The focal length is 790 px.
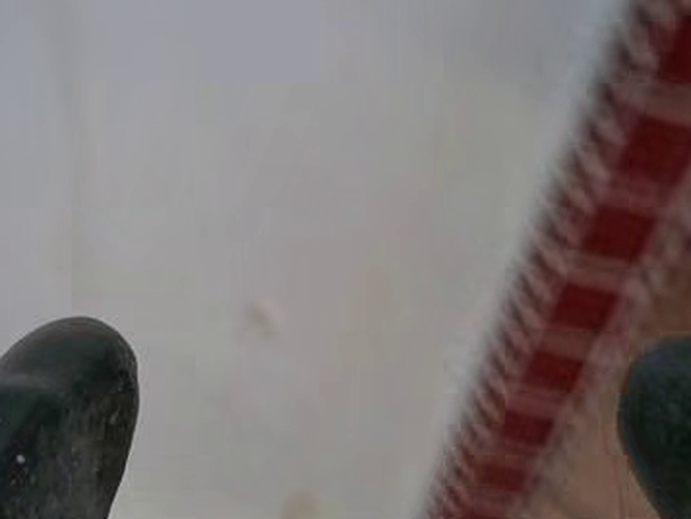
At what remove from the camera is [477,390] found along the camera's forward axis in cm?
53.9

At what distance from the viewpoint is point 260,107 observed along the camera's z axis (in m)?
0.489

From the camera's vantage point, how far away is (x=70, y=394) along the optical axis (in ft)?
0.259

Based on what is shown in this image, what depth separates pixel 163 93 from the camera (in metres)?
0.498

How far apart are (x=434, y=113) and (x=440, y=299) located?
134 millimetres

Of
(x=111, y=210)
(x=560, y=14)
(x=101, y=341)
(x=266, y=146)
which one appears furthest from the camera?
(x=111, y=210)

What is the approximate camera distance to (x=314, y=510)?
27.41 inches

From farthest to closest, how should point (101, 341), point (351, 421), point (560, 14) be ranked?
point (351, 421)
point (560, 14)
point (101, 341)

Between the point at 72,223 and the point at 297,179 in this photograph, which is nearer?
the point at 297,179

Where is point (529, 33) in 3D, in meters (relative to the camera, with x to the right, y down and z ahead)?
(0.098, -0.120, 0.429)

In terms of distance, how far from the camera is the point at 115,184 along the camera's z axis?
1.787ft

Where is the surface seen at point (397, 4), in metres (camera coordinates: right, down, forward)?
(0.028, -0.139, 0.437)

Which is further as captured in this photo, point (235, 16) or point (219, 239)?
point (219, 239)

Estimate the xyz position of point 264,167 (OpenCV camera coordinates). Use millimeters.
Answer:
(-53, -59, 511)

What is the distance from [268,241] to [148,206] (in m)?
0.088

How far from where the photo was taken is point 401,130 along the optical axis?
1.559 feet

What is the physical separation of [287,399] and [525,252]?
244 millimetres

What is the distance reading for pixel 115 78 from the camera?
499 millimetres

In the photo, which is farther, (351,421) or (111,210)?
(351,421)

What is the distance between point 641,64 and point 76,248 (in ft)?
1.326

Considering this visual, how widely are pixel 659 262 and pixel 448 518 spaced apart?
0.920 ft

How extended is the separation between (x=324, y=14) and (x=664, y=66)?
18.3 cm

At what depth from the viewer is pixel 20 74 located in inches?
20.14
